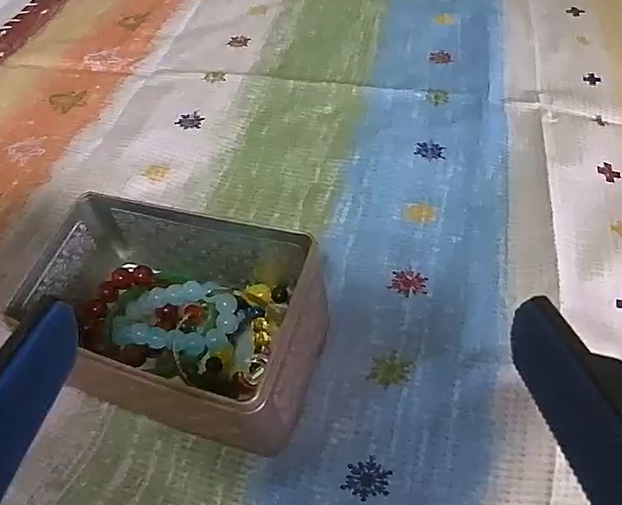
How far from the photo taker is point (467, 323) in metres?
0.288

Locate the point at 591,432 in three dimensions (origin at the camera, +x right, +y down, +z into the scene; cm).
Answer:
(4.8, 3.4, 8.2)

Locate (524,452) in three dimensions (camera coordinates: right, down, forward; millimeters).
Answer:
(103, 102, 238)

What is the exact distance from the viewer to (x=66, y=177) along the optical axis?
0.386m

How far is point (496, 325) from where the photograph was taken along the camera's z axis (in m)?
0.283

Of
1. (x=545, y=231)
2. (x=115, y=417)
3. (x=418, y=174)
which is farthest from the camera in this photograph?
(x=418, y=174)

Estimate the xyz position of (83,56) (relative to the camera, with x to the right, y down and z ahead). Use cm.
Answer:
(-23.4, -19.4, 49.0)

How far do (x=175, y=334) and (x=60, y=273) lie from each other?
0.242 ft

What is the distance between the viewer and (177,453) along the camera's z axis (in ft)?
0.870

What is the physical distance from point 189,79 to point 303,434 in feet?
1.079

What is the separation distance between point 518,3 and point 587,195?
0.268 m

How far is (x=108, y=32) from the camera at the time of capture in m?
0.515

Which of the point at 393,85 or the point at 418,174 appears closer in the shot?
the point at 418,174

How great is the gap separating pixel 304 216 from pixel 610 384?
28.3cm

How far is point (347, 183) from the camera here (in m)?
0.370

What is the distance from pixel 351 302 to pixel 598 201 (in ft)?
0.613

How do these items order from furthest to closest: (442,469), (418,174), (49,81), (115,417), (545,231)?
(49,81) → (418,174) → (545,231) → (115,417) → (442,469)

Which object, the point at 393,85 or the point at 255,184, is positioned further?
the point at 393,85

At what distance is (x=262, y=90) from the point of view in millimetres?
436

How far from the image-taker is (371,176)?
14.61 inches

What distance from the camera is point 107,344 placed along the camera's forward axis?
11.77 inches

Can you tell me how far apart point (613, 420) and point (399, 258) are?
0.829ft
